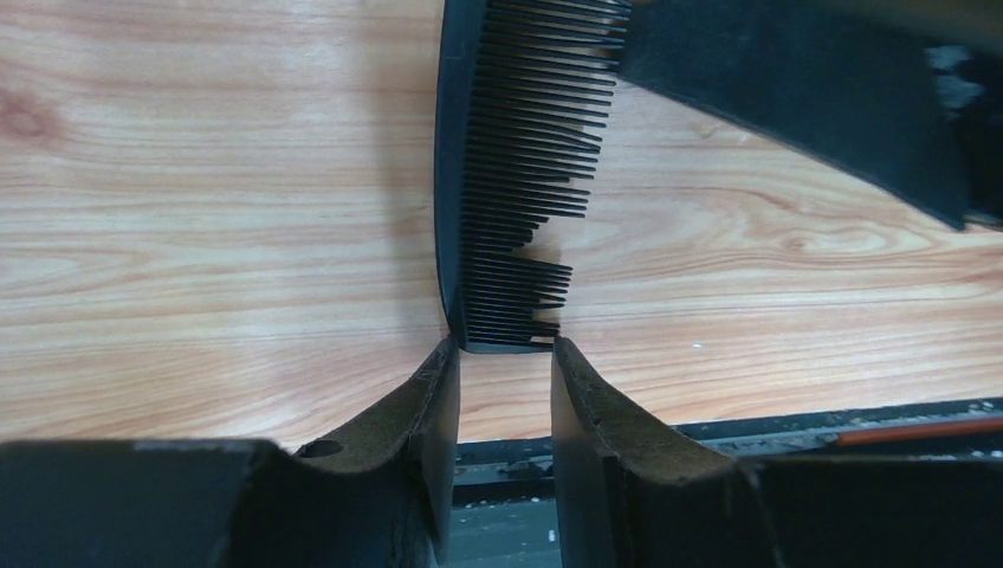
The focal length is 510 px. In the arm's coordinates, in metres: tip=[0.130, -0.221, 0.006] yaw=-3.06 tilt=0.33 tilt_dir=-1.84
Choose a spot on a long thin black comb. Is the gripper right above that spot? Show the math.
Long thin black comb: pixel (509, 178)
Where the gripper would land: (505, 348)
Gap right in the picture: about 0.000 m
Gap up in the picture: about 0.052 m
Picture right, in the arm's axes = (cos(yaw), sin(yaw)) = (cos(-3.06), sin(-3.06)) = (-0.997, -0.082)
Picture up, in the arm's axes = (-sin(yaw), cos(yaw)) = (0.082, -0.997)
Move = gap right * picture right + gap up * picture up = 0.000 * (-0.997, -0.082) + 0.052 * (0.082, -0.997) = (0.004, -0.052) m
Target = tip + move = (0.130, -0.221) + (0.004, -0.052) = (0.134, -0.273) m
Distance to move = sqrt(0.004^2 + (-0.052)^2) = 0.052 m
Lined up (within 0.02 m)? 0.052 >= 0.02, so no
